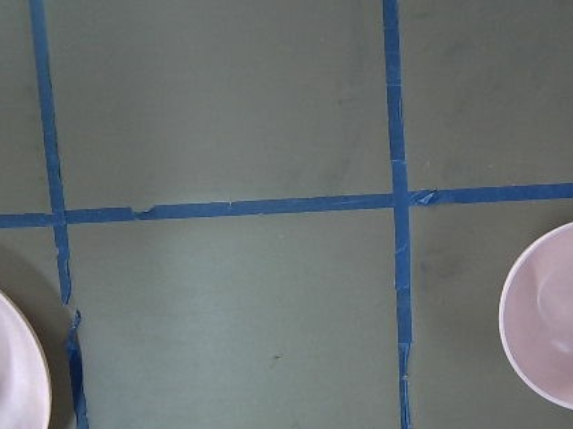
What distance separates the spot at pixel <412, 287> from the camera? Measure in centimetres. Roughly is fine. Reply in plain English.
Along the camera's viewing axis, the spot at pixel <412, 287> is 43 centimetres out.
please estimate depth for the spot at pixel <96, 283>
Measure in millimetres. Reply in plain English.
The camera is separated from the spot at pixel <96, 283> by 465 millimetres.
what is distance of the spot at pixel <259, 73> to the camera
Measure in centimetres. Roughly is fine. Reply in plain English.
The spot at pixel <259, 73> is at a depth of 43 centimetres.
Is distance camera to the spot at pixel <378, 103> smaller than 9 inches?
Nope
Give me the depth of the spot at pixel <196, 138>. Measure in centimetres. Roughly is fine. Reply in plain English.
Measured from the camera, the spot at pixel <196, 138> is 44 centimetres away.
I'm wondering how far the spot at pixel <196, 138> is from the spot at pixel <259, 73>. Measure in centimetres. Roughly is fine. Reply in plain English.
The spot at pixel <196, 138> lies at a distance from the spot at pixel <259, 73> of about 6 centimetres.
